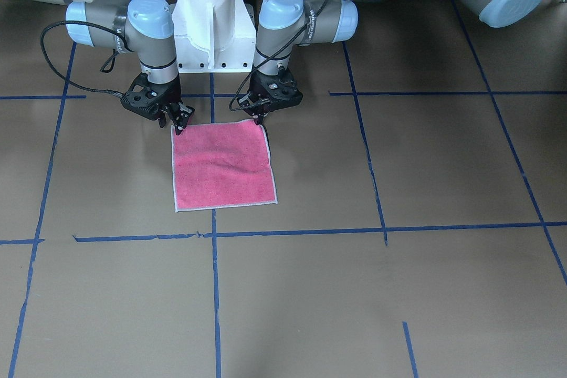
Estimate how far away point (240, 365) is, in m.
0.725
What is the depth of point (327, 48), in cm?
108.5
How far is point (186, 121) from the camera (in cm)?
84.0
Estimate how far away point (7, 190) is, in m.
0.851
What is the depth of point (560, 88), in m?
1.067
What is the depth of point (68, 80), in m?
0.987
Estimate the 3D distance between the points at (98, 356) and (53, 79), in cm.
72.6
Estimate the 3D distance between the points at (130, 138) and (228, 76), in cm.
32.3
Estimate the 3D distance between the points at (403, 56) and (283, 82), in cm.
53.1
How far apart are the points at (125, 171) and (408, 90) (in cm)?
80.8
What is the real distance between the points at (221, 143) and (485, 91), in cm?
78.2
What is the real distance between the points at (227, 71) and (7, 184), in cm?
62.9
